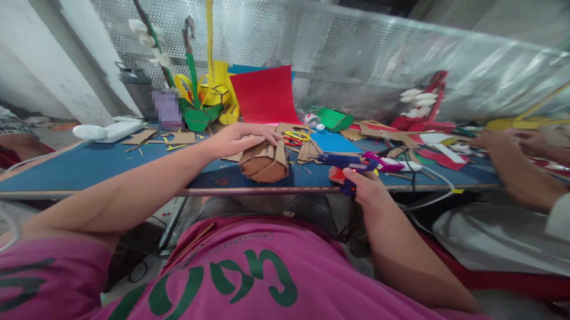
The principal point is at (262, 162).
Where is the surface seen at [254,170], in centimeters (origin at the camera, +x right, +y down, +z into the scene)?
(-1.7, 2.2, 28.6)

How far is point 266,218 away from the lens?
42.6 centimetres

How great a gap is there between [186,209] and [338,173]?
1.182 metres

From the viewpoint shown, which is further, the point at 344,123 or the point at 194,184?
the point at 344,123

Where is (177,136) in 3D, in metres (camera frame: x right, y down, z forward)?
(-0.276, -0.110, 0.461)

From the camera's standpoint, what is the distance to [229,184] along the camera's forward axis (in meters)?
0.308

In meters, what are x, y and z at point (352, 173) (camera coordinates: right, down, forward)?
(0.160, 0.026, 0.253)

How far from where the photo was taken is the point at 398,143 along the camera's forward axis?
0.581 metres

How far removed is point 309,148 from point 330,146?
0.299ft

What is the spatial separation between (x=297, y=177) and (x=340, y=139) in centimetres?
36.8

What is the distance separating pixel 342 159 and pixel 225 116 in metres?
0.483

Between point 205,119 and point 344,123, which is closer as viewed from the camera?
point 205,119

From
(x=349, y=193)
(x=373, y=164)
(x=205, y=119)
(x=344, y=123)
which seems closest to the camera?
(x=373, y=164)

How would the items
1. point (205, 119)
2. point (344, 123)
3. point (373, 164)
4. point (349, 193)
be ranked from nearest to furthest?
point (373, 164) → point (349, 193) → point (205, 119) → point (344, 123)

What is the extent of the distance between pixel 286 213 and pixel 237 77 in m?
0.699

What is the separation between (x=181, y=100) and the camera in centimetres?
50.8

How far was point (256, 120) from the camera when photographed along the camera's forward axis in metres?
0.660

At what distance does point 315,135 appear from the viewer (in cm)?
57.4

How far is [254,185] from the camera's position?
315mm

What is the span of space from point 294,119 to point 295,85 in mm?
197

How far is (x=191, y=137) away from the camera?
0.457 m

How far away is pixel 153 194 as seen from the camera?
22.3 centimetres
